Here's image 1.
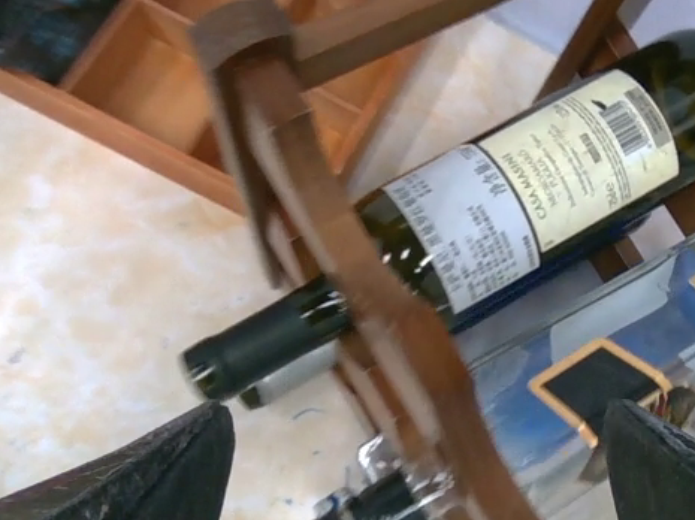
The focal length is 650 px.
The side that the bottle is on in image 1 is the right.
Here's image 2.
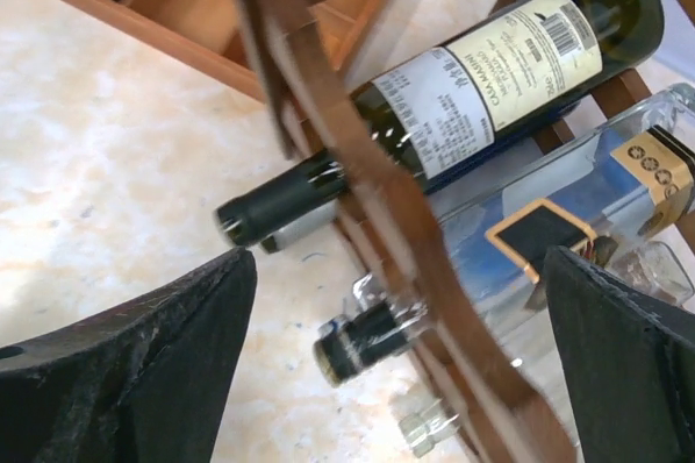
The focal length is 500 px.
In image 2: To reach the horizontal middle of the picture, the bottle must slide left.
